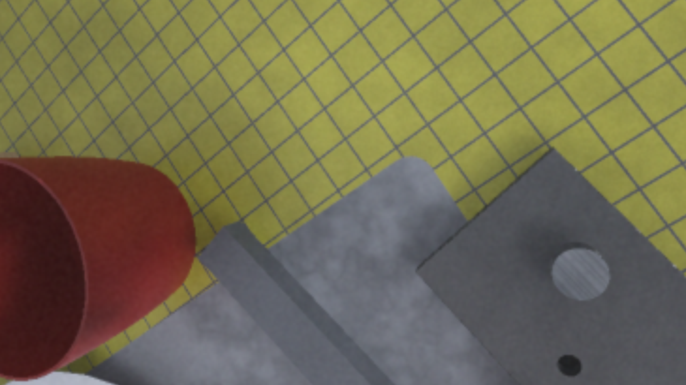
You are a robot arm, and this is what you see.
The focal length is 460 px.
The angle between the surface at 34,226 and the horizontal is 83 deg.
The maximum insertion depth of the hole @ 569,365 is 7 millimetres.
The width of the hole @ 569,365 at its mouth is 9 millimetres.
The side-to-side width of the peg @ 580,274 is 19 millimetres.
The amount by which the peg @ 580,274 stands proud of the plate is 9 millimetres.
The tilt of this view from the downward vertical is 22 deg.
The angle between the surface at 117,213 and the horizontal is 88 deg.
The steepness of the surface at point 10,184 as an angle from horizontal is 87 deg.
